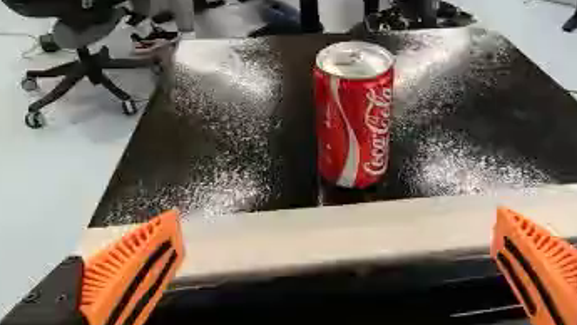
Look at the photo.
To fit around the red can, the fingers should spread 5.4 centimeters.
Physically, the red can is about 11.1 centimeters in length.
The pale strip and the red can are 8.1 centimeters apart.
The photo places the red can at a depth of 27.5 centimeters.
